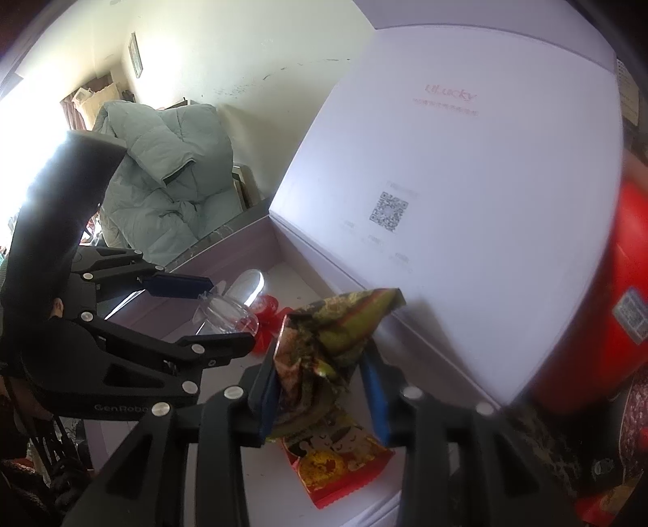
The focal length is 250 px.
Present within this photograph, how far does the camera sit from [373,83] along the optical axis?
0.468 ft

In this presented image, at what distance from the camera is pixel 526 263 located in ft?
0.267

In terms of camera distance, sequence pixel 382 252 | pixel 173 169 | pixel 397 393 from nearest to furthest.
1. pixel 397 393
2. pixel 382 252
3. pixel 173 169

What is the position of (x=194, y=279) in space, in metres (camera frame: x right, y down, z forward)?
(-0.098, -0.001, 0.174)

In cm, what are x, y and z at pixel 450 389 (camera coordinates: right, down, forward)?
(6.7, 5.7, 10.9)

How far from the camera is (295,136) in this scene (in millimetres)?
490

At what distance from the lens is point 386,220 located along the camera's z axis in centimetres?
13.3

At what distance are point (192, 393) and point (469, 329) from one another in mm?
125

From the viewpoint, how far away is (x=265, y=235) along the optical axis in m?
0.220

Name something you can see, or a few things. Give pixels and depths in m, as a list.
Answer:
- crumpled cereal packet [319, 357]: 0.099 m
- holder [227, 314]: 0.165 m

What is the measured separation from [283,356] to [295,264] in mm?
138

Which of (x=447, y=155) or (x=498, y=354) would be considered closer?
(x=498, y=354)

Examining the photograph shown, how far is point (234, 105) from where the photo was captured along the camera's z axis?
558mm

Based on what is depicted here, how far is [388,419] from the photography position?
0.068m

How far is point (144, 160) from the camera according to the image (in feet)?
1.635

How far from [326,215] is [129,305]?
0.180 m

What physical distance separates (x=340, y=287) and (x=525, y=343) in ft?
0.392

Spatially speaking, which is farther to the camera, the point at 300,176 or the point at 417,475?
the point at 300,176
